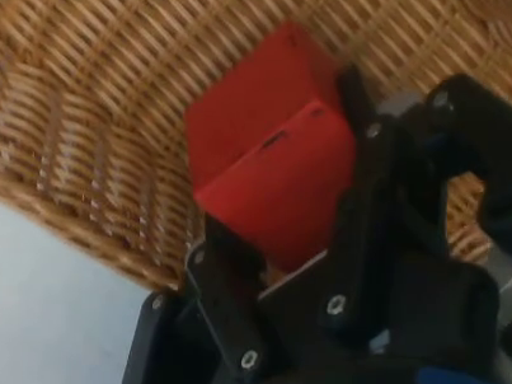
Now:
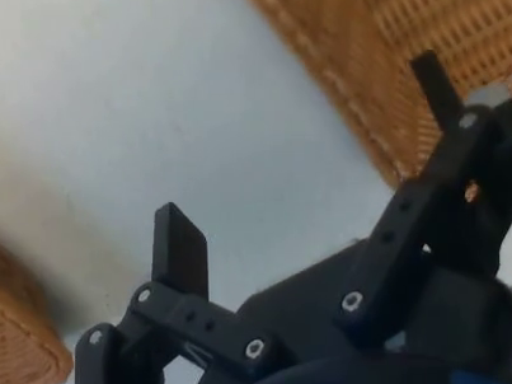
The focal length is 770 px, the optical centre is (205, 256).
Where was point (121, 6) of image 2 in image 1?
[11, 259]
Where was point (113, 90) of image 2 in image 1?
[30, 333]
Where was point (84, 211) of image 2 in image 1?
out of view
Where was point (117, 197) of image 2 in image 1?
out of view
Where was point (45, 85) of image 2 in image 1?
out of view
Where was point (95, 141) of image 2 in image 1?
[28, 381]
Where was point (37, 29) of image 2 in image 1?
out of view
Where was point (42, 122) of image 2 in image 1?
out of view
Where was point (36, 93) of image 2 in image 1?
out of view
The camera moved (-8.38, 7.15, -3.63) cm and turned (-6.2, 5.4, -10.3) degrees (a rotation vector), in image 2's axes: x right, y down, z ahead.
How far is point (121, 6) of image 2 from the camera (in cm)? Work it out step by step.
In image 1: (11, 259)
Lens distortion: small
Corrected for the turn = (11, 259) rotated by (6.2, -5.4, 10.3) degrees = (-60, 132)
Parallax in x = -60 - 121 = -181 px
Pixels from centre = -60 - 205 = -265 px
Depth = (focal length * move right - pixels from centre * move ahead) / parallax = (770 * (-8.38) - (-265) * (-3.63)) / (-181) = (-6452.6 - 961.95) / (-181) = -7414.55 / (-181) = 41.0 cm
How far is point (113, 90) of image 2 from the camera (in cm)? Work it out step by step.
In image 1: (30, 333)
Lens distortion: small
Corrected for the turn = (30, 333) rotated by (6.2, -5.4, 10.3) degrees = (-51, 211)
Parallax in x = -51 - 113 = -164 px
Pixels from centre = -51 - 205 = -256 px
Depth = (focal length * move right - pixels from centre * move ahead) / parallax = (770 * (-8.38) - (-256) * (-3.63)) / (-164) = (-6452.6 - 929.28) / (-164) = -7381.88 / (-164) = 45.0 cm
